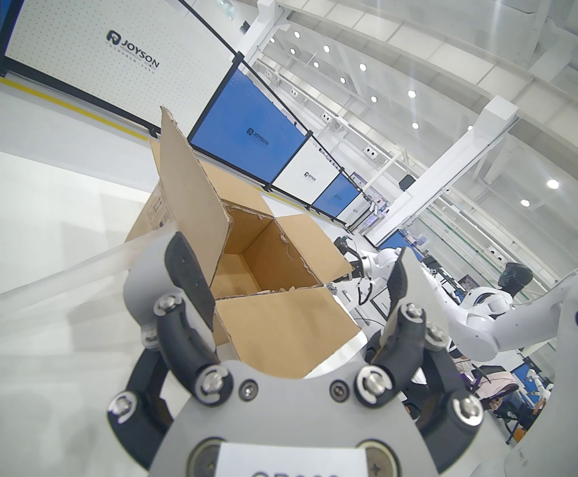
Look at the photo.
The surface at (321, 303) further away than the surface at (235, 260)? (yes/no)
no
The surface at (114, 297) further away than the surface at (319, 119)? (yes/no)
no
The surface at (176, 398) further away than the surface at (455, 48)? (yes/no)
no
Depth of the surface at (512, 228) from the viewer, in mm?
The depth is 5770 mm.
